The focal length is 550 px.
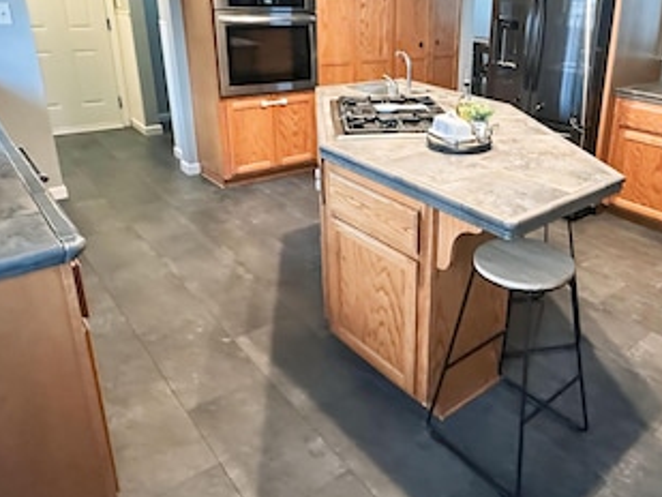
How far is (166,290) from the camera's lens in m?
2.99

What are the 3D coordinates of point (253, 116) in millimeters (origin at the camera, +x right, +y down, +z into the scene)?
(-514, -979, 4098)

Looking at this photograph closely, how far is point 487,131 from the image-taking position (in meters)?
1.89

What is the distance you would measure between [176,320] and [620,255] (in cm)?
237

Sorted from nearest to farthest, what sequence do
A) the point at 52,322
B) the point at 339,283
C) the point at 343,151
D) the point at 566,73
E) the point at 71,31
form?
the point at 52,322
the point at 343,151
the point at 339,283
the point at 566,73
the point at 71,31

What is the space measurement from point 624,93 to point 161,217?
3077 mm

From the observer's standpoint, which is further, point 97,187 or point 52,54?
point 52,54

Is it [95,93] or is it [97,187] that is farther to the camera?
[95,93]

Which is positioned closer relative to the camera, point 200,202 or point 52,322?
point 52,322

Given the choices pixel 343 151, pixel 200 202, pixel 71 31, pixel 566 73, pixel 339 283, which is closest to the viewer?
pixel 343 151

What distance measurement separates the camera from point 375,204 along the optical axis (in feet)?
6.28

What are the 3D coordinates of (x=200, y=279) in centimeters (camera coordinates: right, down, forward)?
(-61, 13, 307)

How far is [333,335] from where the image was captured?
2.52 meters

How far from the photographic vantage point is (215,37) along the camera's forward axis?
3.72 m

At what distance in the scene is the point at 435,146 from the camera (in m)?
1.89

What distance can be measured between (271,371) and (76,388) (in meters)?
0.91

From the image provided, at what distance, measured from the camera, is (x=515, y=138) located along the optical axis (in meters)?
2.02

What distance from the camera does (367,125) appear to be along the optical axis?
7.26ft

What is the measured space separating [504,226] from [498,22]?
9.34ft

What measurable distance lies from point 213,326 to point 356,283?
0.80m

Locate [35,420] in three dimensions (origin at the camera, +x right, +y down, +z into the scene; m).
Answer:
(-0.65, 0.38, 1.54)

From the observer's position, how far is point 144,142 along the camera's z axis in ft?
17.4

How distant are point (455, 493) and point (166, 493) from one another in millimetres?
867
